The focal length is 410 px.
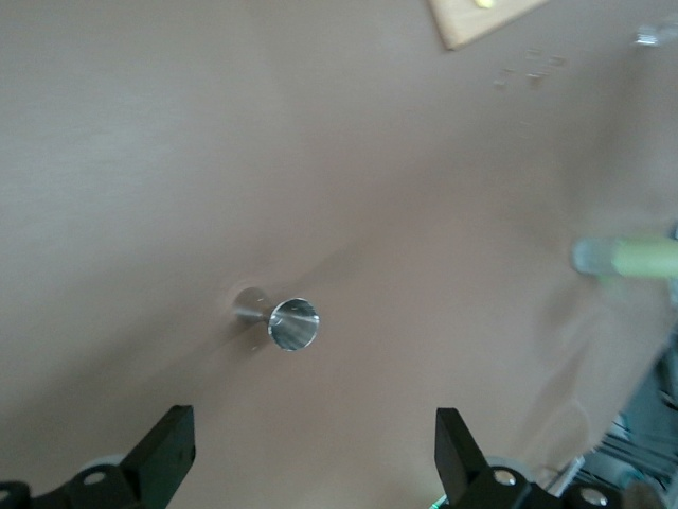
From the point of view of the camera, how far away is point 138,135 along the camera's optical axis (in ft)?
1.276

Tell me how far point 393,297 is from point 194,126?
33.0 centimetres

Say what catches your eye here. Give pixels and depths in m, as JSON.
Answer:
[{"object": "steel jigger", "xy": [288, 321], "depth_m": 0.372}]

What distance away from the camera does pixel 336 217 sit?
1.683 feet

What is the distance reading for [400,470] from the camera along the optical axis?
0.600m

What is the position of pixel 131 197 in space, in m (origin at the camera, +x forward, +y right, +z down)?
(0.390, -0.201, -0.058)

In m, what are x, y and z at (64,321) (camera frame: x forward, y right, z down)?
(0.367, -0.251, 0.057)

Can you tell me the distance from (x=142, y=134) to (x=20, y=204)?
0.119 meters

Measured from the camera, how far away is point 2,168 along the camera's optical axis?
0.337 m

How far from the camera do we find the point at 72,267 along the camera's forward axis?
368 millimetres

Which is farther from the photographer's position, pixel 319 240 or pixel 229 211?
pixel 319 240

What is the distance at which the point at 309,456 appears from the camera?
51.5cm

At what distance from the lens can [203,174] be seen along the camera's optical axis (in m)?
0.425

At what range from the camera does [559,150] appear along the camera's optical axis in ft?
2.489

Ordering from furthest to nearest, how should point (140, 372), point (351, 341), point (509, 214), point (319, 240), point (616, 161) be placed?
point (616, 161)
point (509, 214)
point (351, 341)
point (319, 240)
point (140, 372)

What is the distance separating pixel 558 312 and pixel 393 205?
458mm

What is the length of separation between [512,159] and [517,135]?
43 millimetres

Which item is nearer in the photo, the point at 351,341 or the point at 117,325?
the point at 117,325
